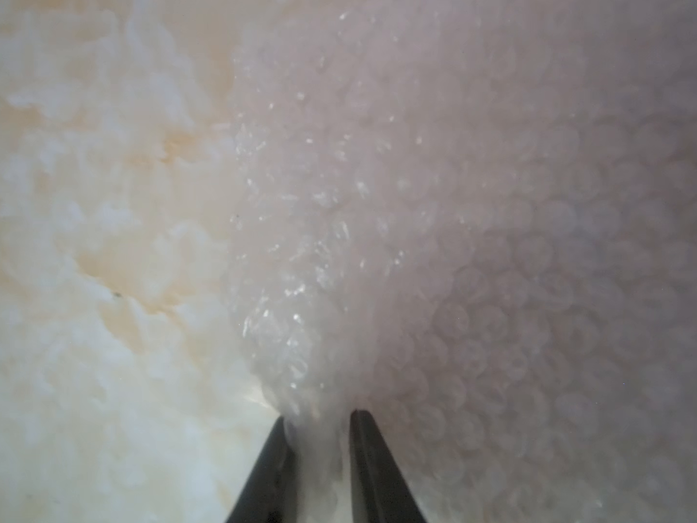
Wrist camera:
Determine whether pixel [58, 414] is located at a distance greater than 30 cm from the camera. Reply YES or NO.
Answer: NO
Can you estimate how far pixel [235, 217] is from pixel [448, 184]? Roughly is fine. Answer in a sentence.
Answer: The direct distance between pixel [448, 184] and pixel [235, 217] works out to 7 cm.
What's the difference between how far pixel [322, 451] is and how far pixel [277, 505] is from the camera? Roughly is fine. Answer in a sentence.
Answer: Compared with pixel [277, 505], pixel [322, 451] is farther from the lens by 3 cm.
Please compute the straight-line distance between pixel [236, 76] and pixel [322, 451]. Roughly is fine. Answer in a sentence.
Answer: A string stretched from pixel [236, 76] to pixel [322, 451] would measure 12 cm.
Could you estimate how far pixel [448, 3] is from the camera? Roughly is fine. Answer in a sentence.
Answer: The picture puts pixel [448, 3] at a depth of 10 cm.
